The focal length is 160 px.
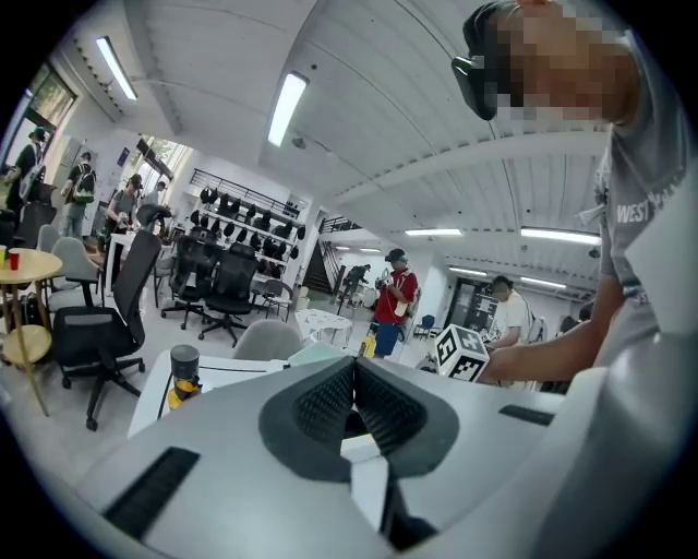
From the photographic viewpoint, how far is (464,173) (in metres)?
1.720

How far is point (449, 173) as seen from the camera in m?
1.837

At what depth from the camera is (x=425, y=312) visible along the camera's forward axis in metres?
4.665

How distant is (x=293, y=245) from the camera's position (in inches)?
117.97

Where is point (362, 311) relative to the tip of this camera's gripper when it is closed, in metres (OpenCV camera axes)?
(0.323, 0.934, 4.686)

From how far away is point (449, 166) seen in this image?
1544 millimetres

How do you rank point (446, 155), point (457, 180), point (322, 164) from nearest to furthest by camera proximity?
point (446, 155), point (457, 180), point (322, 164)

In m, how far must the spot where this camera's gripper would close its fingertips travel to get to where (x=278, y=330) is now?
0.817

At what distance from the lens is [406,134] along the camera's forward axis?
150.9 cm

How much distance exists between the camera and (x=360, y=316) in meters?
4.715

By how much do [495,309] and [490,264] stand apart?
1294mm

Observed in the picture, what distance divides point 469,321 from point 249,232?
580.6 cm

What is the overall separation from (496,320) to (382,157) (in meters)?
4.833

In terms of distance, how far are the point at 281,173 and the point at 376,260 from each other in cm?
357.8

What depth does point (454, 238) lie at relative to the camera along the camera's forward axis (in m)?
3.598

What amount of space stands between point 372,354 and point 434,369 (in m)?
0.327

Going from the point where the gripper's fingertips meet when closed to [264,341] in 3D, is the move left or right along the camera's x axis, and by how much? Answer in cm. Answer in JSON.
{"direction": "left", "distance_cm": 44.4}

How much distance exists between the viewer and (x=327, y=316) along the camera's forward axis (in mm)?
1738

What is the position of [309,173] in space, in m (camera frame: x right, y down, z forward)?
(-0.845, -2.109, 2.919)

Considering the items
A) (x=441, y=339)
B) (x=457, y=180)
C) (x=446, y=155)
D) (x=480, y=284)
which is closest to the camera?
(x=441, y=339)

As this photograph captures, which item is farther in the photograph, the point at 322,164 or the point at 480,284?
the point at 480,284

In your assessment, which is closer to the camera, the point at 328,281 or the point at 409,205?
the point at 409,205

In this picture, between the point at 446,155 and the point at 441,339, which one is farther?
the point at 446,155

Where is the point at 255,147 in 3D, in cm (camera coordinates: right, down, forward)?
(-173.3, -236.7, 227.3)

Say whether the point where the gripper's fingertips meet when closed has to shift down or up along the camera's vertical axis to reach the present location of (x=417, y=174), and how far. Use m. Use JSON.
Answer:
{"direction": "up", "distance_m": 1.452}

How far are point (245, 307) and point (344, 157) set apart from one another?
8.392 ft

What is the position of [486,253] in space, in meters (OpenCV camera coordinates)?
(3.568, -0.646, 3.605)
